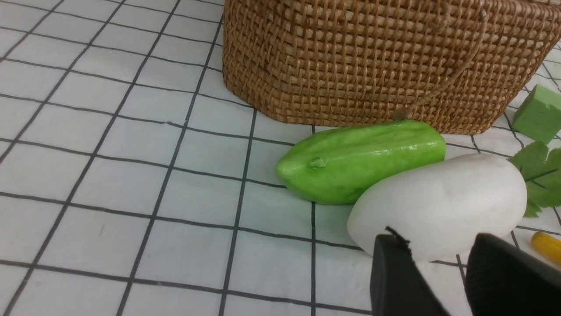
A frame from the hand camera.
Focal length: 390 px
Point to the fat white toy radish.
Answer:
column 438, row 206
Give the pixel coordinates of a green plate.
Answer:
not found
